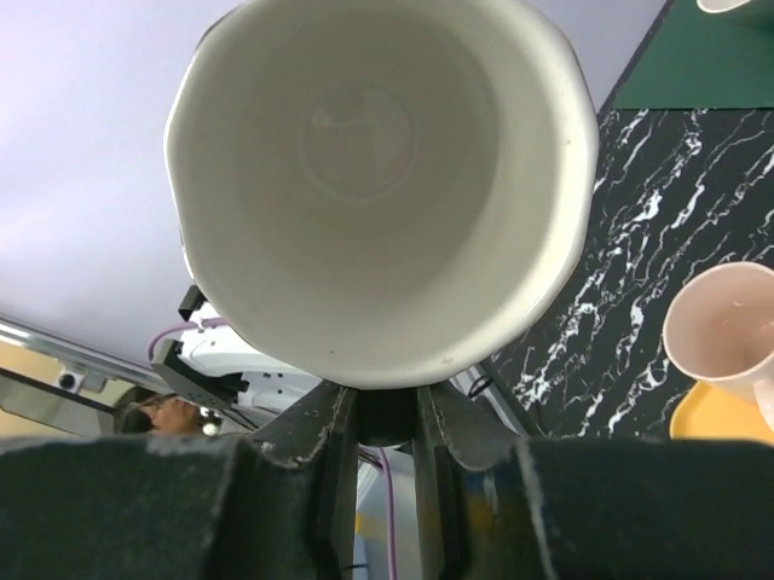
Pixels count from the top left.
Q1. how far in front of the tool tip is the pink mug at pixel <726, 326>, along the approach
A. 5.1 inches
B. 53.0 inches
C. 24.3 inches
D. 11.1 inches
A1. A

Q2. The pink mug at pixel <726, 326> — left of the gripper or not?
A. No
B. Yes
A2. A

